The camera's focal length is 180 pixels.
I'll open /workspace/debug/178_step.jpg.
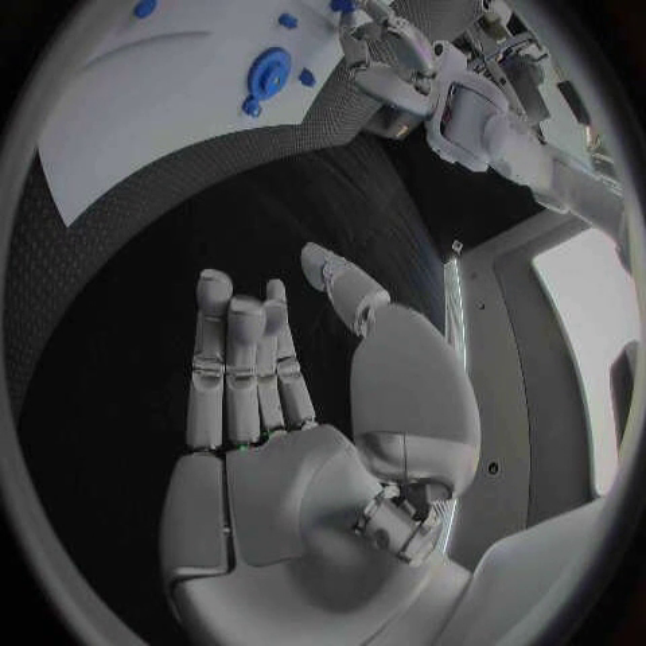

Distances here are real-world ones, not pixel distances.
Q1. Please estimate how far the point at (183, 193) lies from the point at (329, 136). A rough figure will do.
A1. The point at (183, 193) and the point at (329, 136) sit about 432 millimeters from each other.

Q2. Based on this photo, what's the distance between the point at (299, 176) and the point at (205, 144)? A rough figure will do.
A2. The direct distance between the point at (299, 176) and the point at (205, 144) works out to 920 millimeters.

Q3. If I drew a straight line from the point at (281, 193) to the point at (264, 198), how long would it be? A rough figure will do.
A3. The Euclidean distance from the point at (281, 193) to the point at (264, 198) measures 118 millimeters.

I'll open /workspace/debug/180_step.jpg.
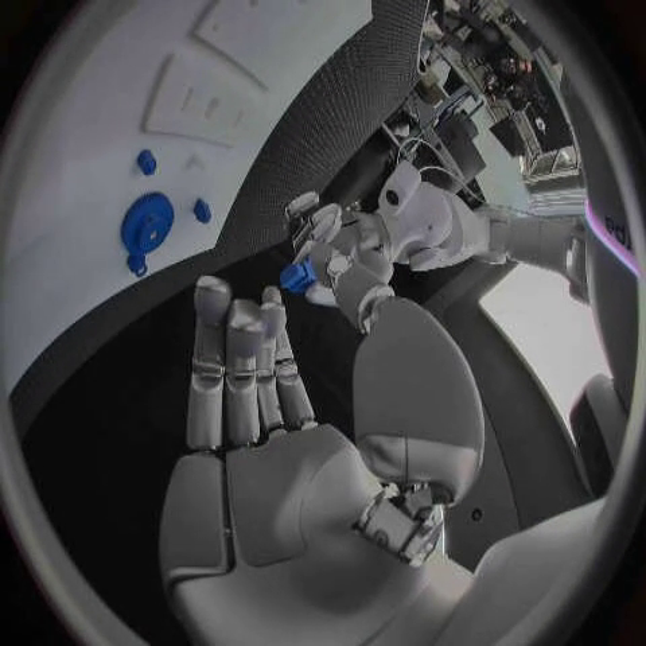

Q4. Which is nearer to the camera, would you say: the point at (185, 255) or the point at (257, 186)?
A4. Of the point at (185, 255) and the point at (257, 186), the camera is closer to the point at (185, 255).

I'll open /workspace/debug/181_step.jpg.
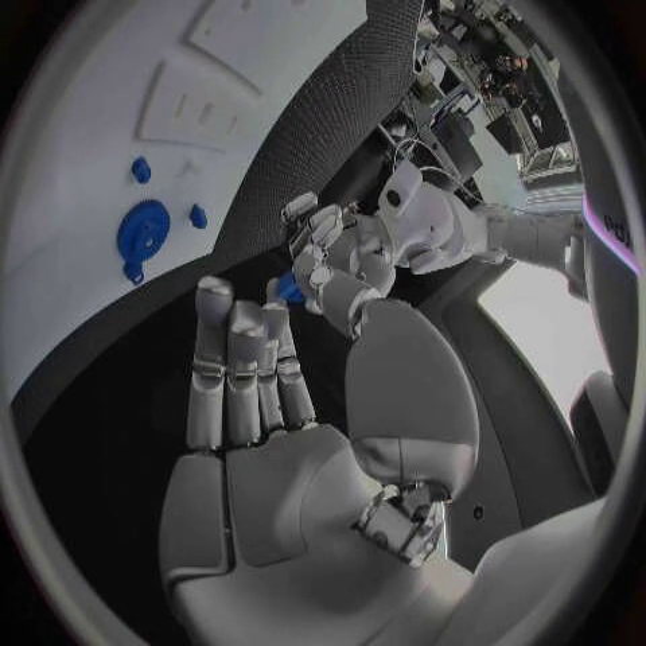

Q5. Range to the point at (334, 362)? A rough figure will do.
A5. From the lens, the point at (334, 362) is about 1329 millimeters away.

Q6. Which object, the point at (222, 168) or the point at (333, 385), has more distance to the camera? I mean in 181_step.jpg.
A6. Seen from the camera, of the point at (222, 168) and the point at (333, 385) the further one is the point at (333, 385).

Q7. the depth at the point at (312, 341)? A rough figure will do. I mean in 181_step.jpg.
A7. The point at (312, 341) appears at a camera distance of 1255 millimeters.

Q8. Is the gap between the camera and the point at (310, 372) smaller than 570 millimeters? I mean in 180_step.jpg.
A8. no

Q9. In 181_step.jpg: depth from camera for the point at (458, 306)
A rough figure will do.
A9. In camera coordinates, the point at (458, 306) has a depth of 1945 millimeters.

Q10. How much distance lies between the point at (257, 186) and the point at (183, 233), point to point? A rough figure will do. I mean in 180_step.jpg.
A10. The vector from the point at (257, 186) to the point at (183, 233) has a length of 144 millimeters.

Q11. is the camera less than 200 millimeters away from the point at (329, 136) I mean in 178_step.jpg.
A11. no

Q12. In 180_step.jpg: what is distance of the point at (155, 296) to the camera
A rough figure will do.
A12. Measured from the camera, the point at (155, 296) is 224 millimeters away.

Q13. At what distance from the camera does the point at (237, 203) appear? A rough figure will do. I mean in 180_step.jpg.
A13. The point at (237, 203) lies at roughly 263 millimeters from the camera.

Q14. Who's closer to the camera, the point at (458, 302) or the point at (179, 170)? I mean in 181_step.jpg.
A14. Between the point at (458, 302) and the point at (179, 170), the one that comes first in depth is the point at (179, 170).

